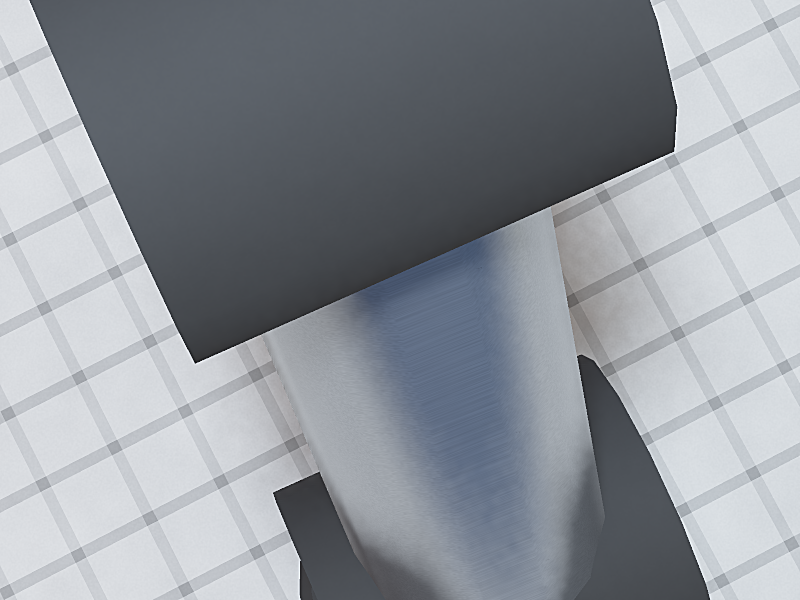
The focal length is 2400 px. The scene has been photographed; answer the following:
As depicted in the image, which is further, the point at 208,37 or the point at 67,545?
the point at 67,545

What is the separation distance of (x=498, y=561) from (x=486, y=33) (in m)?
0.208

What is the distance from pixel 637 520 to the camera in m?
0.621

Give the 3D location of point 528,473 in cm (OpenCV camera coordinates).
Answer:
(2.9, 3.9, 54.2)

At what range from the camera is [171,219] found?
1.293ft

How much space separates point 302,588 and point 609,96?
38.2 centimetres

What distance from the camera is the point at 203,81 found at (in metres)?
0.390

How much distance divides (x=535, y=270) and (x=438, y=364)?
2.7 centimetres

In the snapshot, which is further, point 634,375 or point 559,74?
point 634,375

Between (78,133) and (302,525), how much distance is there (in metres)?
0.233

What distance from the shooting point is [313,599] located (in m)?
0.758

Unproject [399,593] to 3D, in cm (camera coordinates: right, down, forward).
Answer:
(0.0, 7.4, 60.4)

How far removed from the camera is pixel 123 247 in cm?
81.0

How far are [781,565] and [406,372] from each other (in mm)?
347

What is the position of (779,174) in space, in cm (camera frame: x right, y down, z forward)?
(12.9, -4.3, 81.5)

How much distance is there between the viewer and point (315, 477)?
0.658 metres

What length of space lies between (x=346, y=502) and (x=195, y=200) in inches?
7.08

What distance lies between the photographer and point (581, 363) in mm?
655

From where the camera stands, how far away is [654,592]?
0.625 m

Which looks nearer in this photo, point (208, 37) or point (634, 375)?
point (208, 37)

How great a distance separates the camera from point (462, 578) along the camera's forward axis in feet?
1.900
